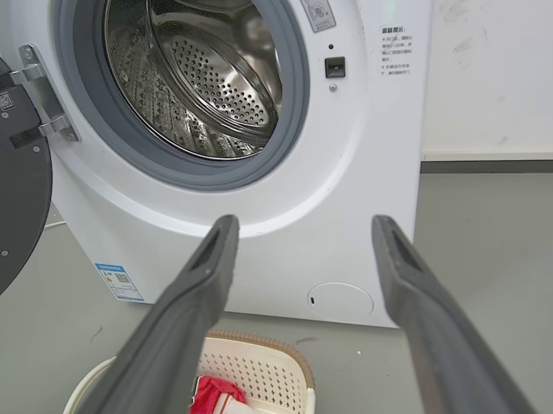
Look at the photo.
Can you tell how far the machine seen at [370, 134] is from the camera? The range from the camera to the machine seen at [370, 134] is 39.3 centimeters.
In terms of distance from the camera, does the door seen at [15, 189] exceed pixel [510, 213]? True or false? false
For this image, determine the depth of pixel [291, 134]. Relative to the camera, pixel [291, 134] sits at a depth of 44.2 centimeters.
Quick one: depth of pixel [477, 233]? Pixel [477, 233] appears at a camera distance of 79.0 centimeters.
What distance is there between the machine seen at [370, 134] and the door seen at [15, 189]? The vector from the machine seen at [370, 134] to the door seen at [15, 189] has a length of 48.1 centimeters.
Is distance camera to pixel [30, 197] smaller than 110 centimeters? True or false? true
